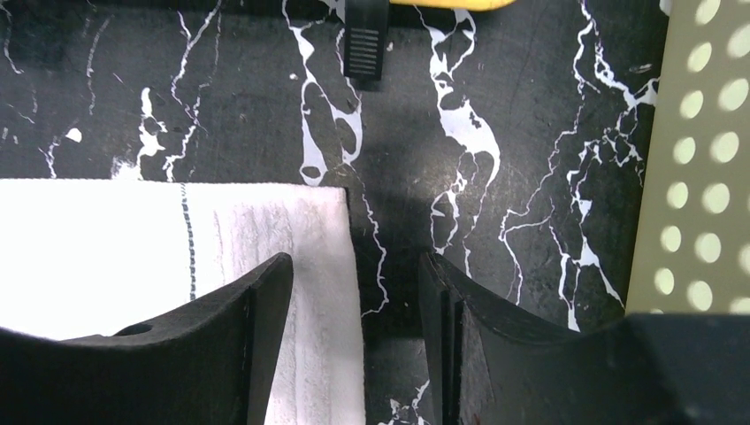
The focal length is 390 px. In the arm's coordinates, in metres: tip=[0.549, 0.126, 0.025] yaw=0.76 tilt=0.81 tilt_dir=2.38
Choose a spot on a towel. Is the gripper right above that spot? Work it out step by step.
Towel: pixel (118, 248)
Going straight down, the gripper lands at: (355, 258)
Offset right in the picture ≈ -0.096 m
Offset up in the picture ≈ 0.004 m
Picture right, in the arm's axes = (cos(yaw), sin(yaw)) = (cos(0.76), sin(0.76)) = (0.725, 0.689)
Picture up, in the arm's axes = (-sin(yaw), cos(yaw)) = (-0.689, 0.725)
Move = offset right * picture right + offset up * picture up = -0.096 * (0.725, 0.689) + 0.004 * (-0.689, 0.725) = (-0.072, -0.063) m
New position = tip + move = (0.549, 0.126) + (-0.072, -0.063) = (0.477, 0.063) m
Distance to move = sqrt((-0.072)^2 + (-0.063)^2) = 0.096 m
Lined up (within 0.02 m)? 0.096 >= 0.02, so no
